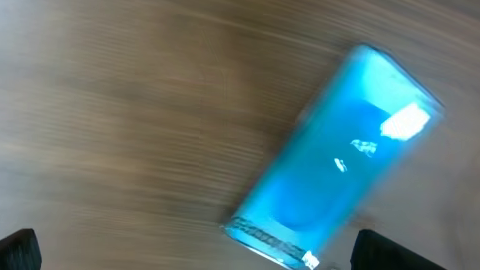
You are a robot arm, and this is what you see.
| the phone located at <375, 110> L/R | Right |
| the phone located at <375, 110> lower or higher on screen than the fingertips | Higher |
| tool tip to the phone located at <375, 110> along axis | 116 mm |
